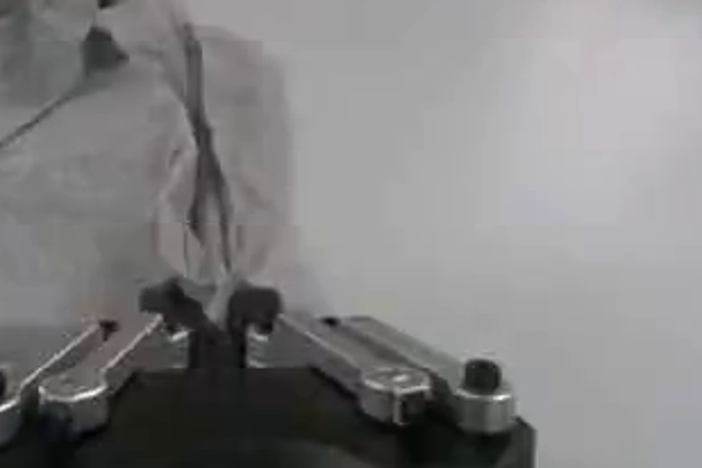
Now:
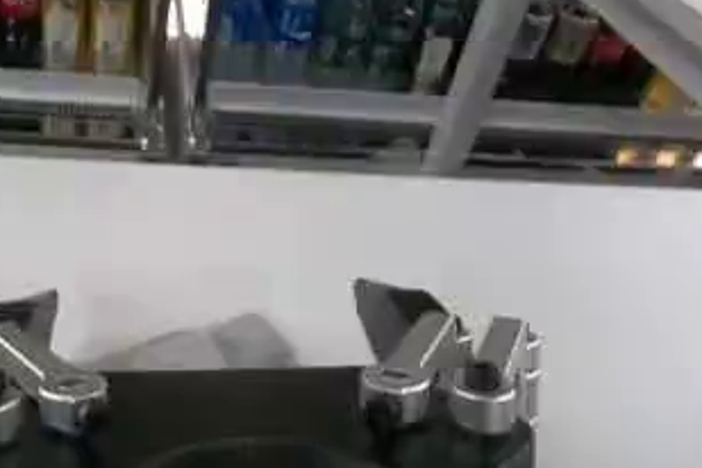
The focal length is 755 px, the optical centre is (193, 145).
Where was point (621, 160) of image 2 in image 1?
hidden
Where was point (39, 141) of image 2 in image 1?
out of view
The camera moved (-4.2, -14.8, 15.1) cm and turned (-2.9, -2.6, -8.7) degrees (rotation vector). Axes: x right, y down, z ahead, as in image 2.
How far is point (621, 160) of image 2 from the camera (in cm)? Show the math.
Match in image 1: hidden, so can't triangulate
Depth by eye ≈ 119.7 cm
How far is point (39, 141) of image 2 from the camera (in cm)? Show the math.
Match in image 1: out of view, so can't triangulate
Depth by eye ≈ 110.6 cm
